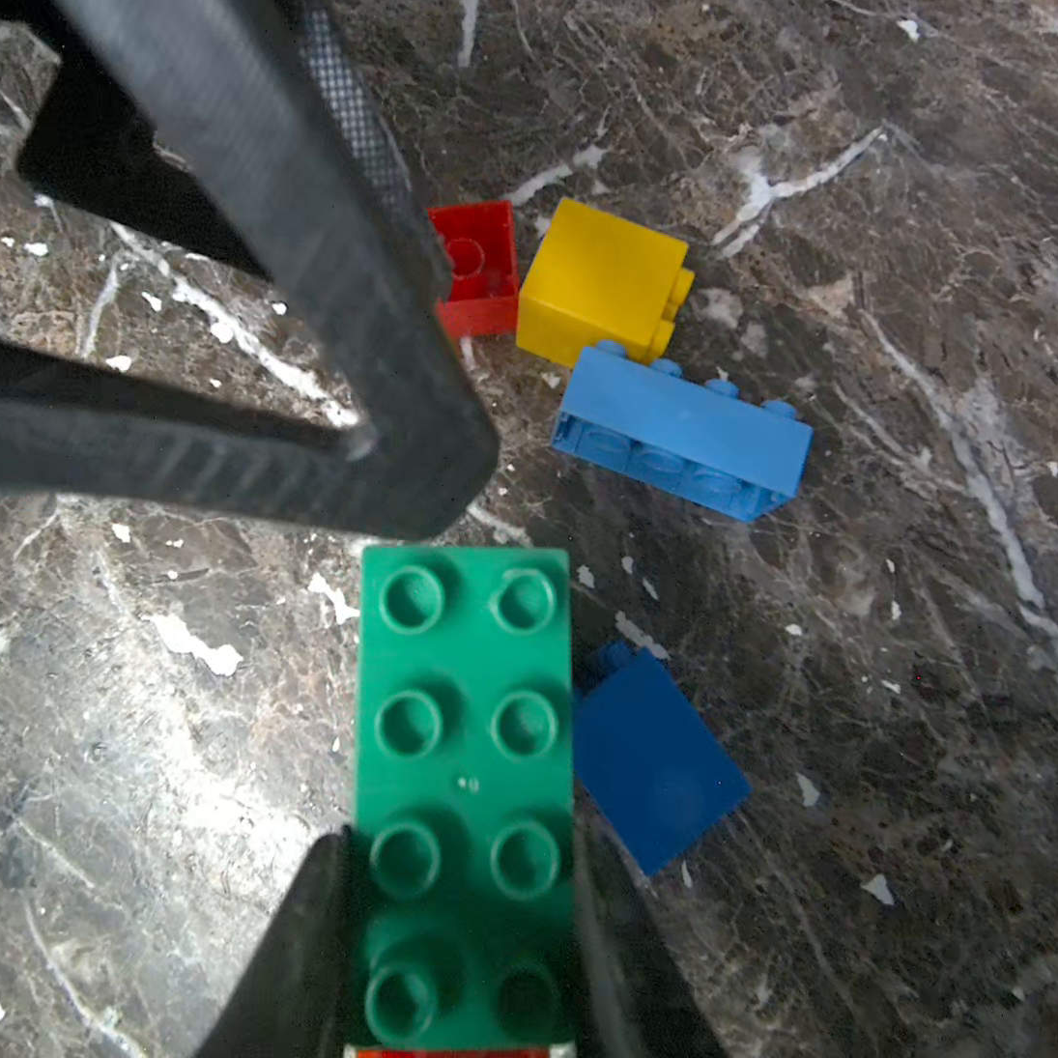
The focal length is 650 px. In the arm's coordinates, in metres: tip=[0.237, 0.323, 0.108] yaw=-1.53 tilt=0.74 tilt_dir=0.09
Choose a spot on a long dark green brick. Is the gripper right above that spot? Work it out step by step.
Long dark green brick: at (467, 702)
Spot straight below the gripper: (453, 865)
Offset right in the picture ≈ 0.002 m
Offset up in the picture ≈ 0.022 m
Picture right, in the arm's axes = (cos(yaw), sin(yaw)) = (cos(-1.53), sin(-1.53)) = (0.041, -0.999)
Picture up, in the arm's axes = (-sin(yaw), cos(yaw)) = (0.999, 0.041)
Move = offset right × picture right + offset up × picture up = 0.002 × (0.041, -0.999) + 0.022 × (0.999, 0.041) = (0.022, -0.001) m
New position = tip + move = (0.237, 0.323) + (0.022, -0.001) = (0.259, 0.322) m
Distance to move = √(0.022² + (-0.001)²) = 0.022 m
Lined up (within 0.02 m)? 0.022 ≥ 0.02, so no
